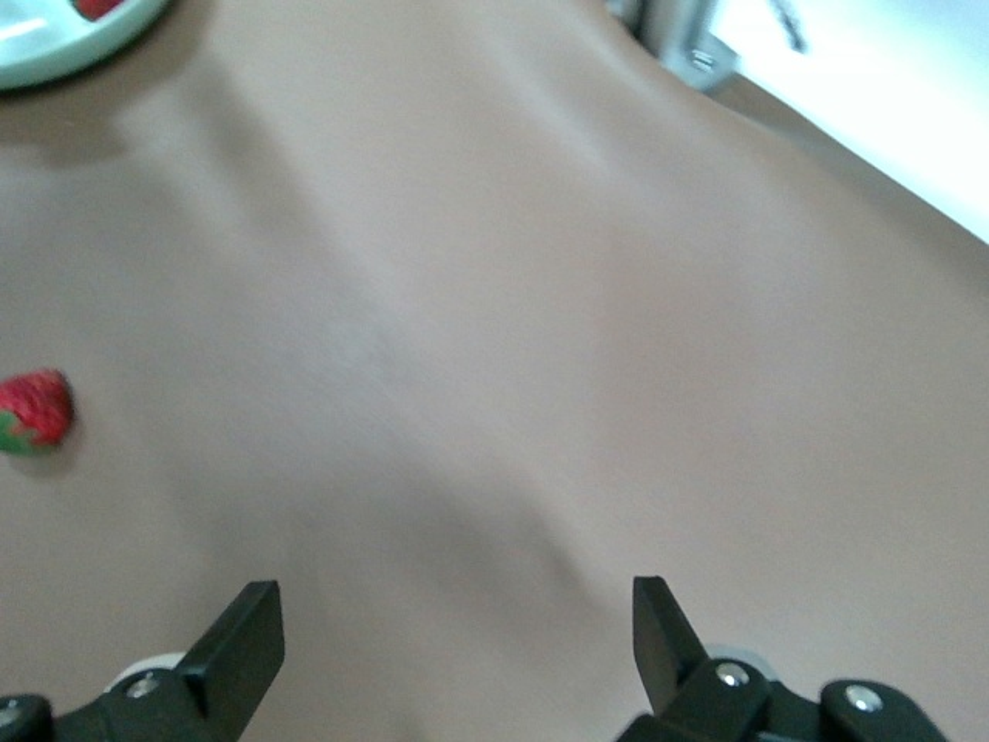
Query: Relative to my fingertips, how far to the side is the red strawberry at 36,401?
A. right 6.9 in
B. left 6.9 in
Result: B. left 6.9 in
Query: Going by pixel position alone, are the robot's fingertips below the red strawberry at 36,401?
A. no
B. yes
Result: B. yes
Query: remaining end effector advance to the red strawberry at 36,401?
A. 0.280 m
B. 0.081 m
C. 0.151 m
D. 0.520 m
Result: B. 0.081 m
